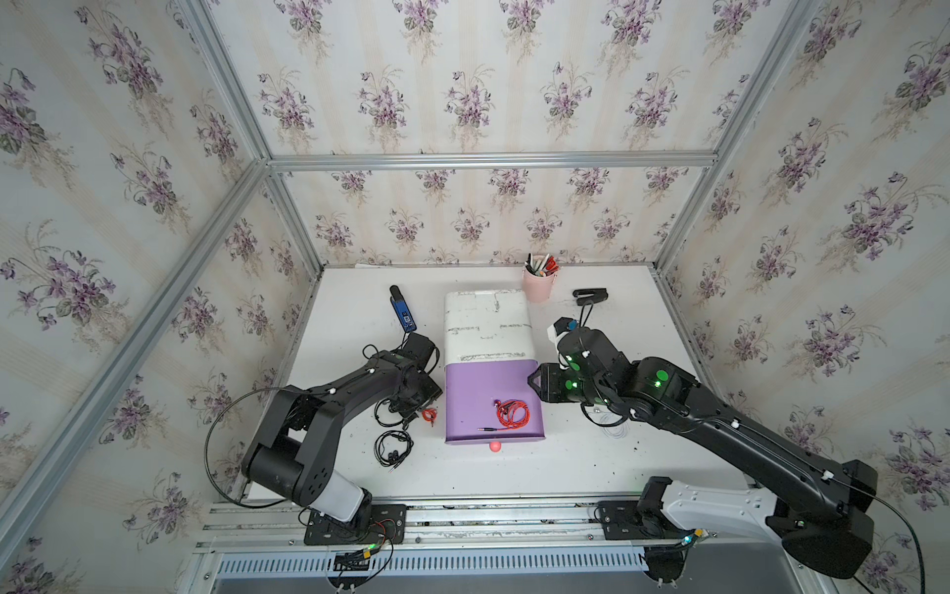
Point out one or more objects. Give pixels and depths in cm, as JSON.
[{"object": "pink pen holder cup", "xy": [540, 273], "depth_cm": 104.4}, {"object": "black stapler", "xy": [596, 294], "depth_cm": 113.0}]
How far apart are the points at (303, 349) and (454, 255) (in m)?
0.553
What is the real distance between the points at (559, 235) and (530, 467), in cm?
71.2
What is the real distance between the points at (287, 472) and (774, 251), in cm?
104.1
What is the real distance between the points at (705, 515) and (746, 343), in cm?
52.7
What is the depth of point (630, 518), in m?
0.752
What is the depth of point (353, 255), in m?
1.231
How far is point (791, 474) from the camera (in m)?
0.406
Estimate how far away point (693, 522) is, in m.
0.595
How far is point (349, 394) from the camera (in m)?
0.517
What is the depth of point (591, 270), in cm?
123.7
